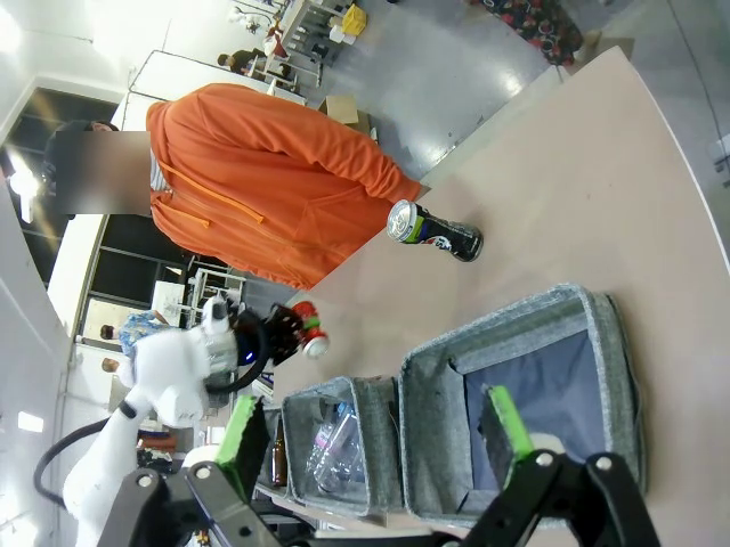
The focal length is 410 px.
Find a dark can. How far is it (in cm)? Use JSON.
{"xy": [432, 235], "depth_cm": 54.1}
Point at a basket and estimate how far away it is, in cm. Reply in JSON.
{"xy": [624, 400], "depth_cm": 29.5}
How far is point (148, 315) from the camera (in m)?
4.373
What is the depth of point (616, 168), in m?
0.392
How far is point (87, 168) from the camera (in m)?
0.732
